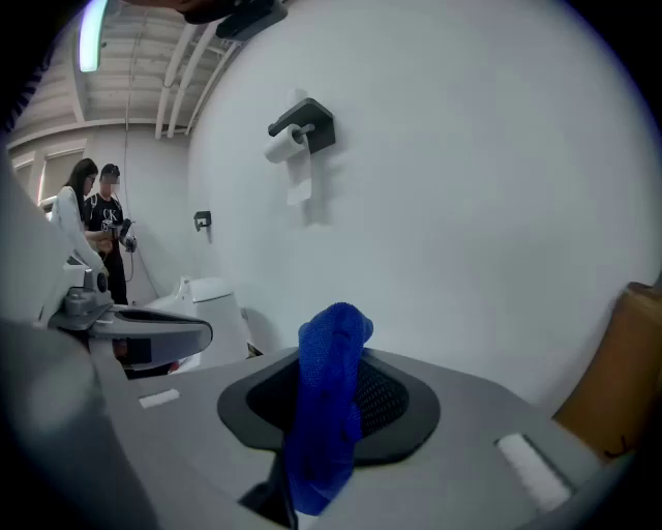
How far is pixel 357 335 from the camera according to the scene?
0.283 feet

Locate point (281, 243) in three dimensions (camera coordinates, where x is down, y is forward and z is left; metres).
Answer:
(-0.083, 0.556, 0.181)

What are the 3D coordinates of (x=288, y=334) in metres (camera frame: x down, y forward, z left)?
(0.311, 0.663, 0.195)

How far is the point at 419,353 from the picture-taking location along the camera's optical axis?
1.119 ft

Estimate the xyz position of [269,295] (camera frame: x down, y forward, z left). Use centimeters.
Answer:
(13.3, 68.0, 28.1)

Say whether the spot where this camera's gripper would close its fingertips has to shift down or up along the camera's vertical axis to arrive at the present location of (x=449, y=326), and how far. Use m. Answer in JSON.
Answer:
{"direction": "down", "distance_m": 0.083}

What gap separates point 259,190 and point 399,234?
57.6 centimetres

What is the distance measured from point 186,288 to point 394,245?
91.7 cm

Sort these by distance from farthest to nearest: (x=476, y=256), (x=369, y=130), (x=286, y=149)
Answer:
1. (x=286, y=149)
2. (x=369, y=130)
3. (x=476, y=256)

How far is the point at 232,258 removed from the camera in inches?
33.75

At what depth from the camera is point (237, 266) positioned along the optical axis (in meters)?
0.833

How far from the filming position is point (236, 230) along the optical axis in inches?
29.95

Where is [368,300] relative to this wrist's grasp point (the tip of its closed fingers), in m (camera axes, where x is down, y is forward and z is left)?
(0.037, 0.292, -0.105)

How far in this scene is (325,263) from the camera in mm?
457

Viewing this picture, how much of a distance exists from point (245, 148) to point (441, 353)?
3.543 ft

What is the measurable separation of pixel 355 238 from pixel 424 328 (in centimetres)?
27.8

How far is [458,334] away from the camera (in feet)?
0.917

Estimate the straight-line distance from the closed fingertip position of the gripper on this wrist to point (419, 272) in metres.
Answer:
0.289

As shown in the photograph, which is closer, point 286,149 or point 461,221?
point 461,221

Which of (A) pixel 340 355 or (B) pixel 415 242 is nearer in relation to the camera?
(A) pixel 340 355

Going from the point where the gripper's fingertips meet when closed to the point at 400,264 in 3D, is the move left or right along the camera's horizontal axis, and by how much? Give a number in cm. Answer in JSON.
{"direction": "right", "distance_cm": 16.4}

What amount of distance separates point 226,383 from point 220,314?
24.38 inches

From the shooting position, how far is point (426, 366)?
0.066m

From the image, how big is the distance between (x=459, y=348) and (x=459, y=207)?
0.312 metres

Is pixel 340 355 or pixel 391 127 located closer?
pixel 340 355

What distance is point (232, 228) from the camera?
0.787 meters

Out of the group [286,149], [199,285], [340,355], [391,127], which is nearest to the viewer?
[340,355]
